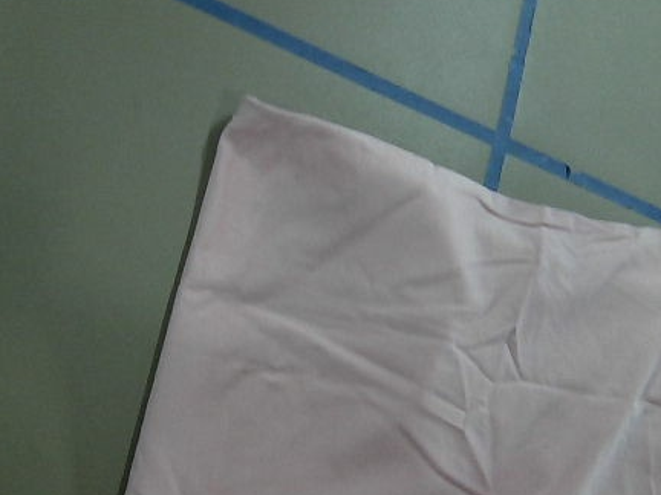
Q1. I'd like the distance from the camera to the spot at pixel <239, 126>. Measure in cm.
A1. 37.2 cm

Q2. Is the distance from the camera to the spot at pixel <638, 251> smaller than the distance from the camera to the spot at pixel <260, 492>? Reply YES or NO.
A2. NO

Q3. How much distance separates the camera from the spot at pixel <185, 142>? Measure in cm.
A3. 36.3 cm

